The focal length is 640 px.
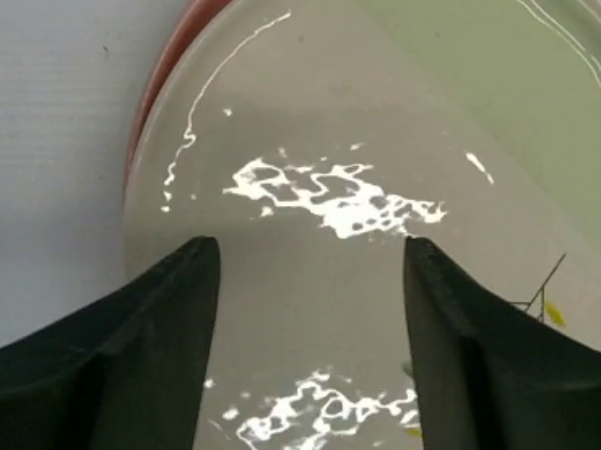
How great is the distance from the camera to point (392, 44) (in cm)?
22.0

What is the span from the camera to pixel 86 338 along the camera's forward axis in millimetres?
90

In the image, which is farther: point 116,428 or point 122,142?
point 122,142

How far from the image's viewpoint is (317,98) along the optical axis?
21.5 centimetres

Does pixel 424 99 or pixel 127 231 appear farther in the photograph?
pixel 424 99

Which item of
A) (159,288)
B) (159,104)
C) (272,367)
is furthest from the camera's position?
(272,367)

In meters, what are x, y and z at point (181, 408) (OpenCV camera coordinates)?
(-0.021, 0.032, 0.116)

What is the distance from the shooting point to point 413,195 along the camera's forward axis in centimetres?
22.8

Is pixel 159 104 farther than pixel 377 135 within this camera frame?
No

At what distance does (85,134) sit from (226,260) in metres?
0.07

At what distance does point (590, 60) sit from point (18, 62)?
0.21m

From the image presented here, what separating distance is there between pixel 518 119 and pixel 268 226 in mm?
106

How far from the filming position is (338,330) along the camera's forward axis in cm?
22.4

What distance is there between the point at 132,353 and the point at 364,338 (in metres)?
0.14

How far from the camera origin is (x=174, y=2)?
0.22m

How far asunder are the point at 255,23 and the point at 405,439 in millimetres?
153

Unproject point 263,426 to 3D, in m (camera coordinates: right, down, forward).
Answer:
(-0.012, 0.066, 0.216)

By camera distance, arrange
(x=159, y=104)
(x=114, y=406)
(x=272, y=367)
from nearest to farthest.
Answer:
(x=114, y=406) < (x=159, y=104) < (x=272, y=367)

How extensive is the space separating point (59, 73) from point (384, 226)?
12.3cm

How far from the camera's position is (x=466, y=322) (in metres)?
0.09

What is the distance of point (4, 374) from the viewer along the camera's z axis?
0.07 metres

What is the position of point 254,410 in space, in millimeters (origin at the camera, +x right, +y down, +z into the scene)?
(-15, 61, 215)

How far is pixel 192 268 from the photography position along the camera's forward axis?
0.12 meters
